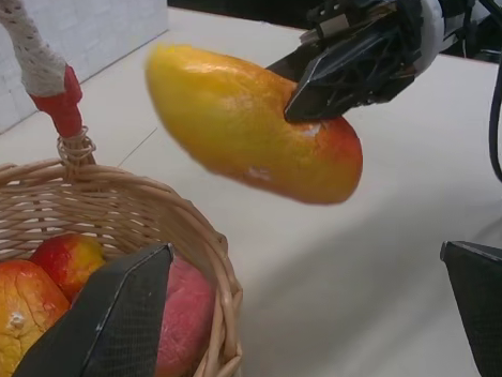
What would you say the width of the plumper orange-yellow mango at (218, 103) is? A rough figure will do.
47 millimeters.
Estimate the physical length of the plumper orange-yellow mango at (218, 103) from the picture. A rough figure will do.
103 millimeters.
